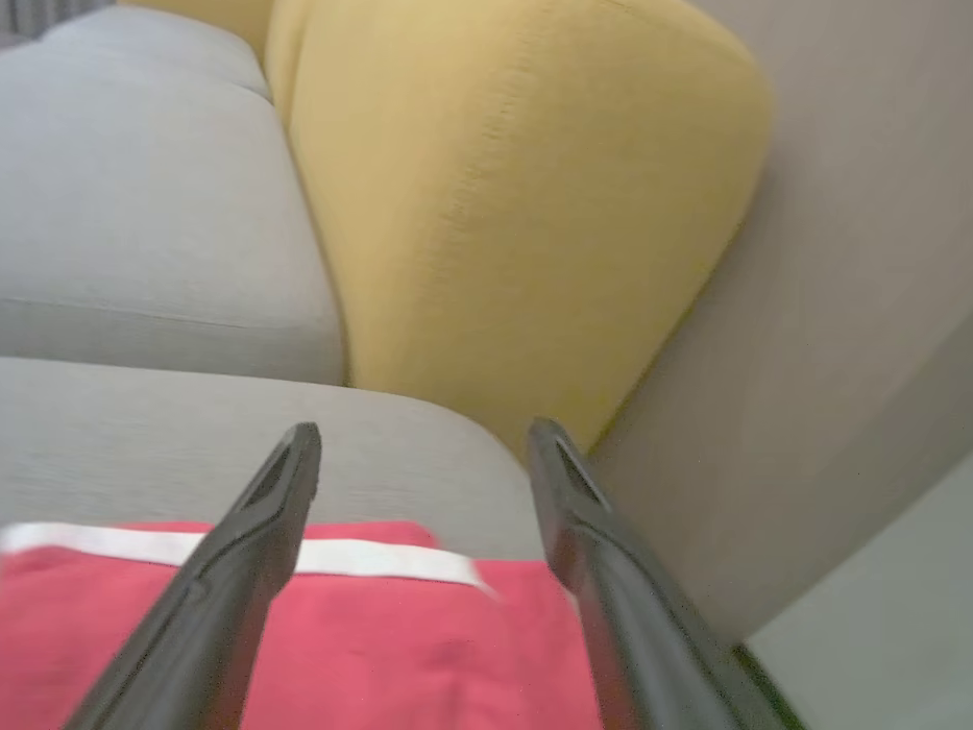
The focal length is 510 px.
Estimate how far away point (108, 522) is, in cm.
22.4
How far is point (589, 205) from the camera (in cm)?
41.5
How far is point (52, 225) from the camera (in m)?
0.438
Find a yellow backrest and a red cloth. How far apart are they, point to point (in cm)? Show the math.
Yellow backrest: at (528, 116), depth ~ 36.5 cm
Red cloth: at (389, 653), depth ~ 19.8 cm
Difference in the image plane ~ 31.4 cm
Depth difference = 36.5 - 19.8 = 16.7 cm
Distance = sqrt(difference in the image plane**2 + depth difference**2) = sqrt(31.4**2 + 16.7**2) = 35.6 cm
